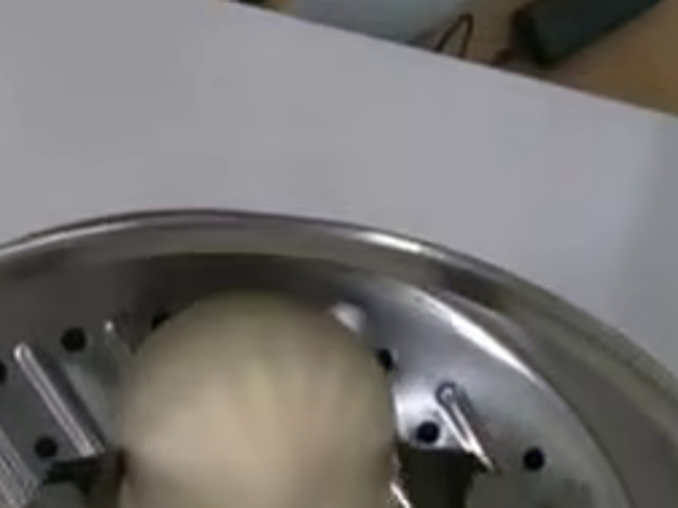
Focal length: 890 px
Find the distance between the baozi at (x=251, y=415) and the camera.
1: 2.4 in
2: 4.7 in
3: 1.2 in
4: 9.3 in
4
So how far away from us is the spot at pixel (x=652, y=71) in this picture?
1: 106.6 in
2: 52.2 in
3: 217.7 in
2
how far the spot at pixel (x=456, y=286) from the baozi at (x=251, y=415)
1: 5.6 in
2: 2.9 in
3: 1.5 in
2
